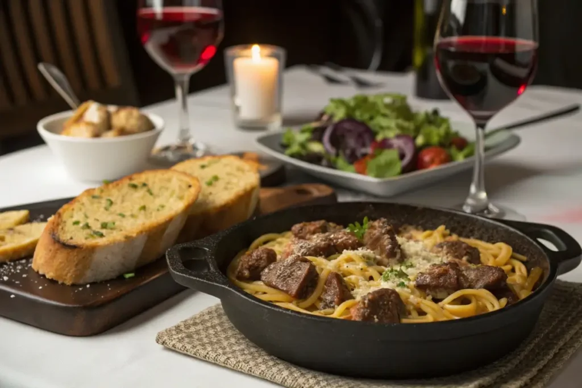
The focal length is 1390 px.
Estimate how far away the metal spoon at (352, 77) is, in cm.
182.6
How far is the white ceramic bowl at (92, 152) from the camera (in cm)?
137.3
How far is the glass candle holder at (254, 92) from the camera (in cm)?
158.4
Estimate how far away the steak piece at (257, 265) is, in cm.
110.2
